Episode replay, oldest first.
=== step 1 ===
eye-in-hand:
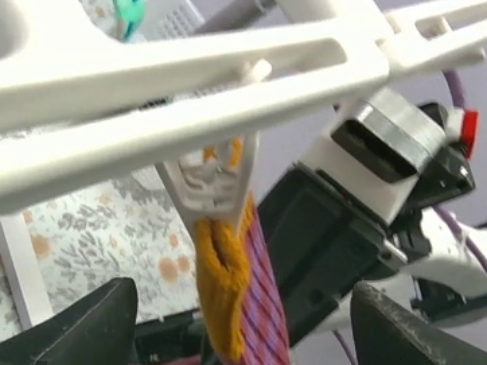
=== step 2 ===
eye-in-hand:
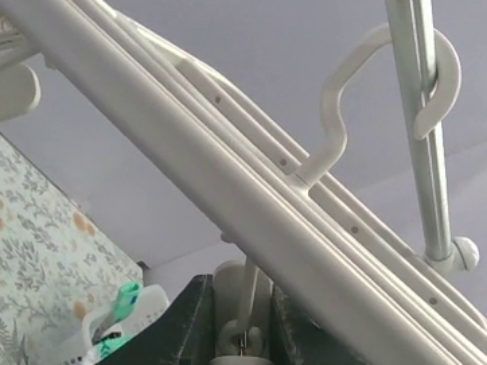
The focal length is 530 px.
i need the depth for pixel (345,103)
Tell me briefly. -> Depth: 102.9 cm.
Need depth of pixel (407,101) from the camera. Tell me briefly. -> Estimated at 29.1 cm.
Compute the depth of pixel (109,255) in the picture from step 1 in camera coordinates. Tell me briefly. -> That's 70.0 cm.
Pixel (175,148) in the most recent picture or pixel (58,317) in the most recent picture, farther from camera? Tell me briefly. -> Pixel (58,317) in the most recent picture sits farther back.
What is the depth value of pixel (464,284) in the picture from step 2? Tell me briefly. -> 96.6 cm.
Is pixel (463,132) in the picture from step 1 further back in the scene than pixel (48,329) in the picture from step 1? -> yes
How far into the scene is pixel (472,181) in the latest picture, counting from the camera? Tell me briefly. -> Depth: 110.0 cm.
